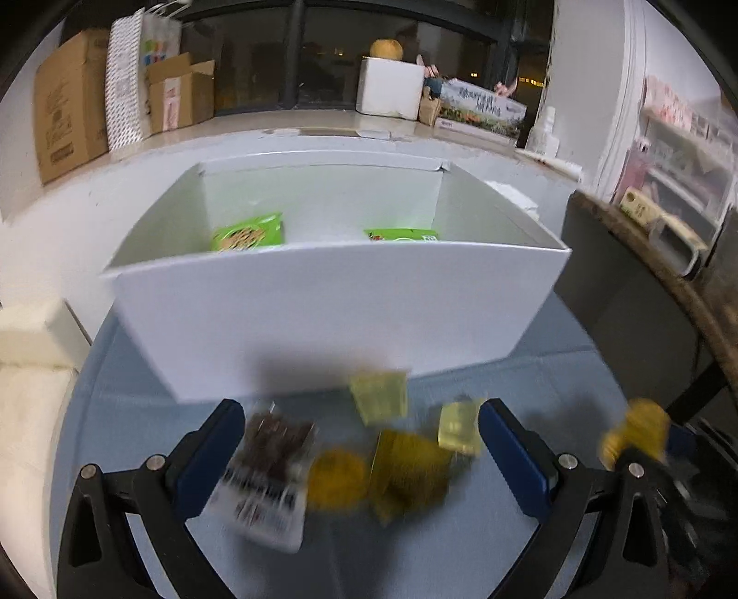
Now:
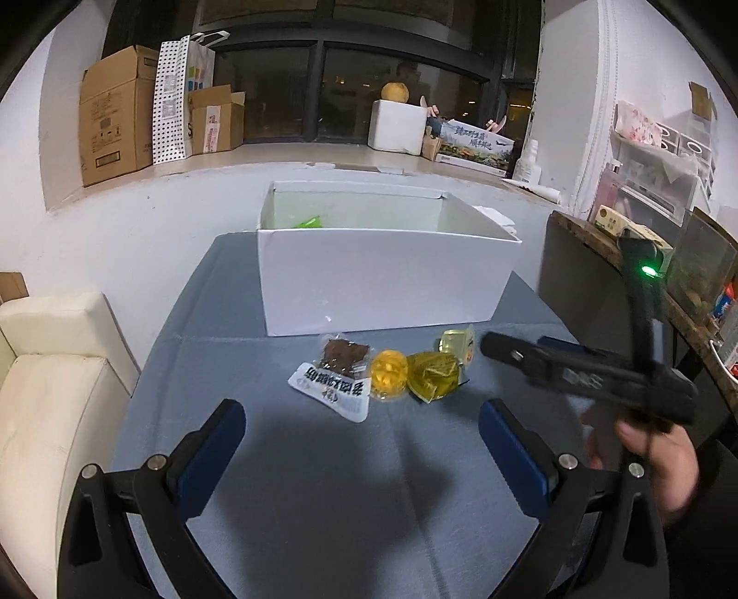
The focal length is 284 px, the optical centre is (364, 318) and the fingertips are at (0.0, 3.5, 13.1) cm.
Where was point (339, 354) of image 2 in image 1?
[265, 443]
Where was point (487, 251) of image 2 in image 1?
[515, 266]
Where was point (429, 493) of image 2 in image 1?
out of view
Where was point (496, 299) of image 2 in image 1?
[522, 326]
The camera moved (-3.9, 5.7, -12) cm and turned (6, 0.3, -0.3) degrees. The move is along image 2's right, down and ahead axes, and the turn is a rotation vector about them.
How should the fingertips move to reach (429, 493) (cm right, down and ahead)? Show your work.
Match in image 1: out of view, so can't triangulate
Estimated depth ≈ 18.0 cm
Right of the camera ≈ 4.9 cm
Down from the camera ≈ 13.1 cm
From the fingertips = (right, down, depth) − fingertips = (4.9, 13.1, 18.0) − (0.0, 3.5, 13.1) = (4.9, 9.6, 4.9) cm
Is that point where the fingertips would close? no
